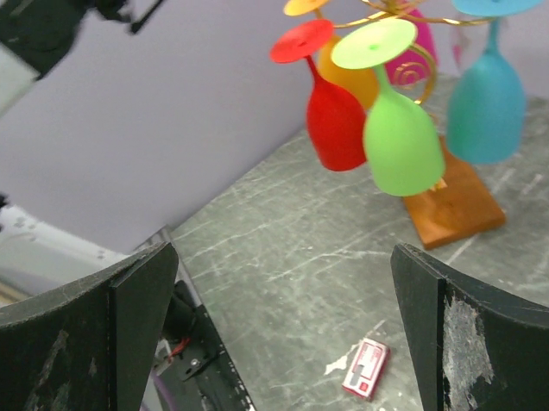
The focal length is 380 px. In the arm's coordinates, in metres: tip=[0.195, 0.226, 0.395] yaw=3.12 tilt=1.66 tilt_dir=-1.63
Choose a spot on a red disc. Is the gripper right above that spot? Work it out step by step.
Red disc: pixel (302, 40)
Where the gripper would land: below the image
Error right in the image ≈ -0.004 m
Error up in the image ≈ 0.313 m
Image right, in the arm's axes = (cos(yaw), sin(yaw)) = (cos(3.12), sin(3.12)) = (-1.000, 0.022)
Image up, in the arm's axes = (-sin(yaw), cos(yaw)) = (-0.022, -1.000)
Move = error right × image right + error up × image up = -0.004 × (-1.000, 0.022) + 0.313 × (-0.022, -1.000) = (-0.003, -0.313) m
New position = tip + move = (0.195, 0.226) + (-0.003, -0.313) = (0.192, -0.087) m
Length of the move = √((-0.003)² + (-0.313)²) = 0.313 m
Lined up (within 0.02 m)? 0.313 ≥ 0.02, so no
